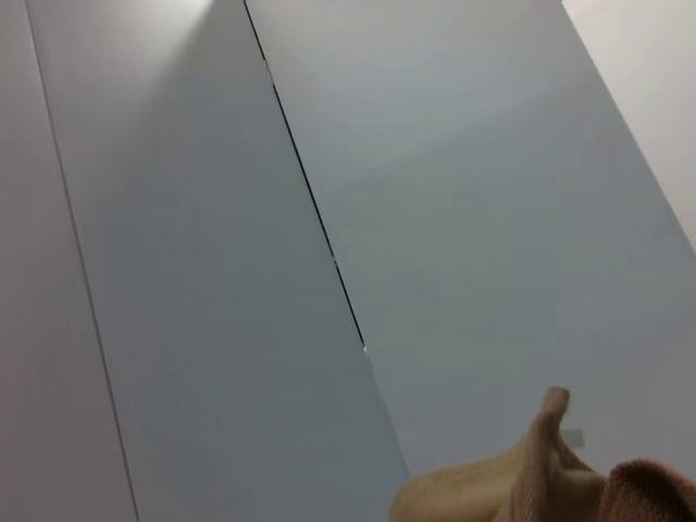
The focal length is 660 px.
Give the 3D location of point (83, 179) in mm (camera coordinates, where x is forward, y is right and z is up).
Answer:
(650, -251, 82)

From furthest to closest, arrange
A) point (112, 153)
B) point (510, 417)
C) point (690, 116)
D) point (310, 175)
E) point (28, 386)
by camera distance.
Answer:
point (690, 116)
point (310, 175)
point (510, 417)
point (112, 153)
point (28, 386)

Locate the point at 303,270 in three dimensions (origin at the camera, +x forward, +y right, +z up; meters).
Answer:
(0.878, -0.049, -0.008)

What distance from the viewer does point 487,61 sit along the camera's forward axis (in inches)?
34.79

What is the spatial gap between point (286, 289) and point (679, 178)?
1.30m

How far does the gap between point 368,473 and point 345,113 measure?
19.89 inches

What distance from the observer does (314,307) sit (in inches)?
33.93

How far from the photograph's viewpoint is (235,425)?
2.170 ft

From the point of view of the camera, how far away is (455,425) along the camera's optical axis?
0.84 meters

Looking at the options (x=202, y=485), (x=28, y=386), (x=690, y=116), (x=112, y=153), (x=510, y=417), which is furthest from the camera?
(x=690, y=116)

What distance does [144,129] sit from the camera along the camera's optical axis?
0.76 m

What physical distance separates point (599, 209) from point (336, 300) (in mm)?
353

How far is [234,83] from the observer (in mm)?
952

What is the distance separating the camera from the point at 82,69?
71.9 centimetres

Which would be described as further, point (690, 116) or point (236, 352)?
point (690, 116)

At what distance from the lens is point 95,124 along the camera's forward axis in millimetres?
697

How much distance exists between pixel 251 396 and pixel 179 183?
0.845 feet

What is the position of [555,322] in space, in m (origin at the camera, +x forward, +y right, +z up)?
(0.802, 0.258, -0.071)

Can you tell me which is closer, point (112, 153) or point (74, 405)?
point (74, 405)

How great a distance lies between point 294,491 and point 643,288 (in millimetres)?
451

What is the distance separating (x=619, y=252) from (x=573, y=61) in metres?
0.25

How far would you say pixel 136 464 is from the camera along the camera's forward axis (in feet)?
1.81

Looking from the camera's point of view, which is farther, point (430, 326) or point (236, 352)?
point (430, 326)
